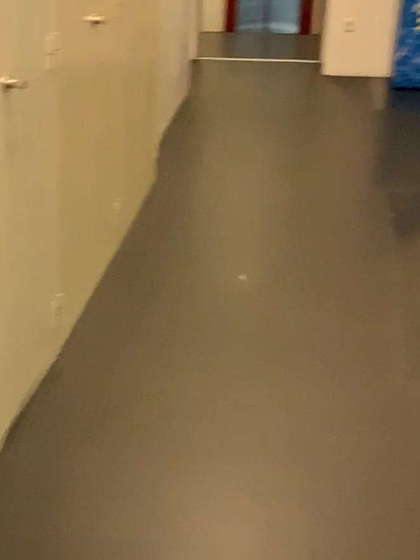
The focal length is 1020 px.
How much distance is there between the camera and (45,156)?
295 centimetres

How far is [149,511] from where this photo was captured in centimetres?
248

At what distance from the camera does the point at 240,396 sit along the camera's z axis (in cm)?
303

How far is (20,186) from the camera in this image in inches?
107

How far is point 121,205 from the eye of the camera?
14.0 feet

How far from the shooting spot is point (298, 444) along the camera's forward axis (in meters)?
2.80

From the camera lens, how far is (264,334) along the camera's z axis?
11.3ft

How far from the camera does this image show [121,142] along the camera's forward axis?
4192mm

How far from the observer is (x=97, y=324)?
3.45 meters
